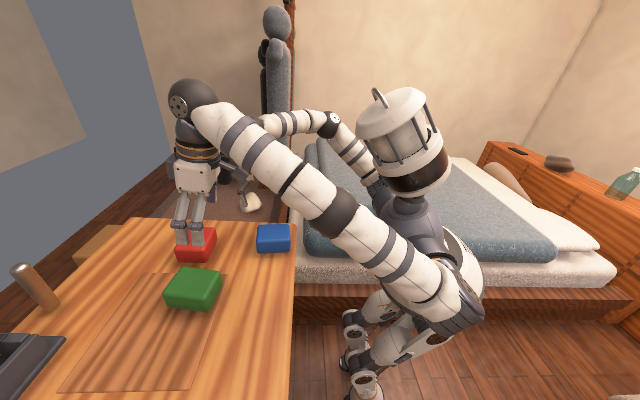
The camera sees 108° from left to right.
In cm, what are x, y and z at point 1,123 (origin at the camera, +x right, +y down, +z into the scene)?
(-336.4, -80.8, 247.3)

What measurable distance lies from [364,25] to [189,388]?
3.162m

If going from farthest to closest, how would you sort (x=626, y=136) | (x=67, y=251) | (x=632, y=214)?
(x=626, y=136) > (x=67, y=251) > (x=632, y=214)

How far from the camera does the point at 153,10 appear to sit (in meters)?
2.387

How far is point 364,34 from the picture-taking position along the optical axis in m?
2.584

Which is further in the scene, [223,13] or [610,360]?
[223,13]

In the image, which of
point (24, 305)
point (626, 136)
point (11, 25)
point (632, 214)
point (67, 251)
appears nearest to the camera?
point (24, 305)

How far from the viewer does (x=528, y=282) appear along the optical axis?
1380mm

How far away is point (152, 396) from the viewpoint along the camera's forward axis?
0.443 meters

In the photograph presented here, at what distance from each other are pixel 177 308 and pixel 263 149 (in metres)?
0.504

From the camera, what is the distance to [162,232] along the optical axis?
810mm

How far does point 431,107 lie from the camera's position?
3044 millimetres

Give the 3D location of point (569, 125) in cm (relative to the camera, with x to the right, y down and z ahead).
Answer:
(297.5, -88.8, 279.2)

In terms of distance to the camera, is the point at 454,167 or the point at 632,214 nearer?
the point at 632,214

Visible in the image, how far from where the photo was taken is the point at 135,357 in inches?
19.30

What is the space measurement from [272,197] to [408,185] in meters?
2.144

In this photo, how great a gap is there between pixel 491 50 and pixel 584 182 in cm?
184.5

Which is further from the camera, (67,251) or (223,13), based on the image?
(223,13)

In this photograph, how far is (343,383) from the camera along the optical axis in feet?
3.870

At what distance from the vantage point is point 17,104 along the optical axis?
8.541ft

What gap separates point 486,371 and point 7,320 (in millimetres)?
2643

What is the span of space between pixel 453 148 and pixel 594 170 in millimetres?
1406

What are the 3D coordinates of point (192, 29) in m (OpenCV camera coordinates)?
(-1.354, -1.810, 2.486)
